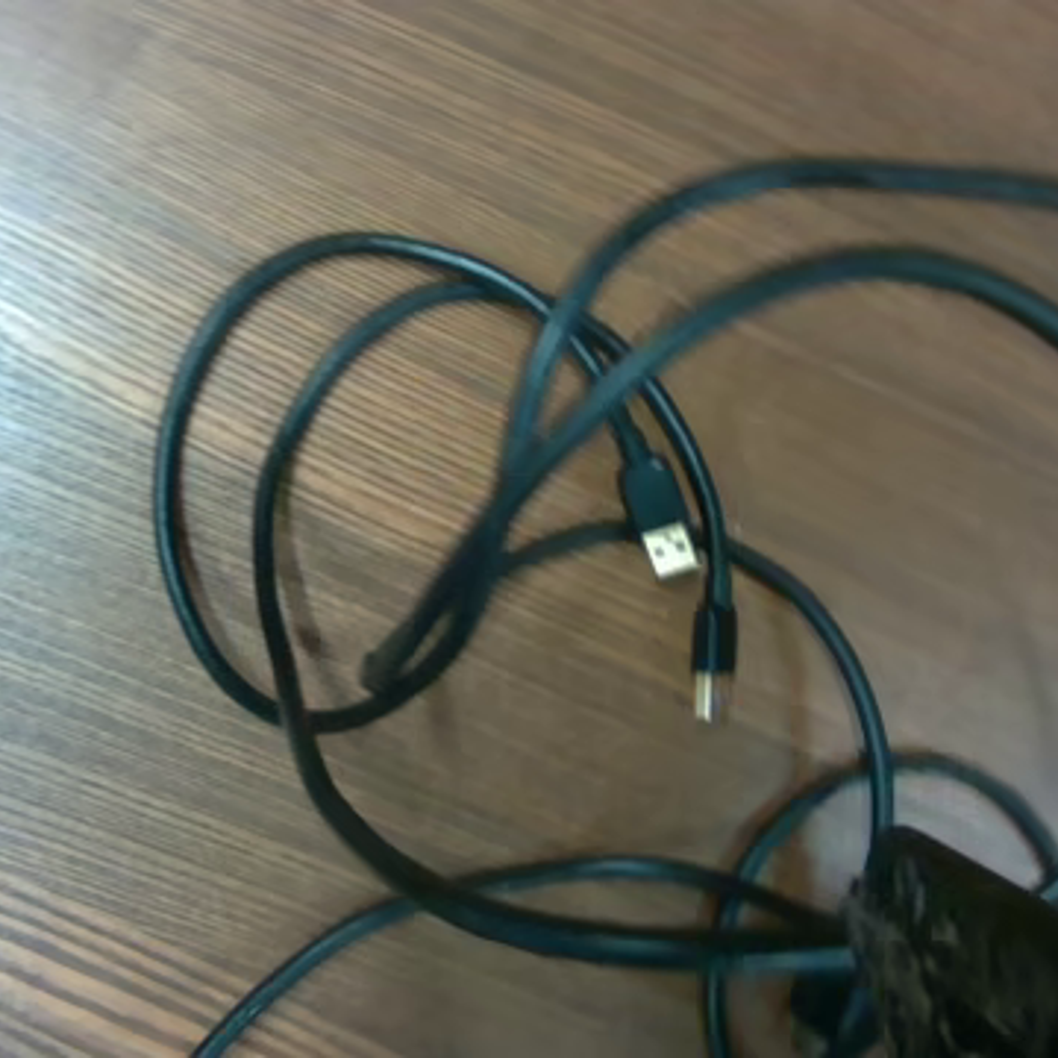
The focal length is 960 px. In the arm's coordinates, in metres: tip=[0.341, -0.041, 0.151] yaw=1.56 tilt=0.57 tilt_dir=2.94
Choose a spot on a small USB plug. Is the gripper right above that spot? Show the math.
Small USB plug: pixel (645, 483)
Spot straight below the gripper: (338, 717)
Offset right in the picture: about 0.081 m
Offset up in the picture: about 0.064 m
Picture right, in the arm's axes = (cos(yaw), sin(yaw)) = (cos(1.56), sin(1.56)) = (0.011, 1.000)
Picture up, in the arm's axes = (-sin(yaw), cos(yaw)) = (-1.000, 0.011)
Move = offset right * picture right + offset up * picture up = 0.081 * (0.011, 1.000) + 0.064 * (-1.000, 0.011) = (-0.063, 0.082) m
New position = tip + move = (0.341, -0.041) + (-0.063, 0.082) = (0.278, 0.041) m
Length of the move = sqrt((-0.063)^2 + 0.082^2) = 0.103 m
Lined up (within 0.02 m)? 0.103 >= 0.02, so no
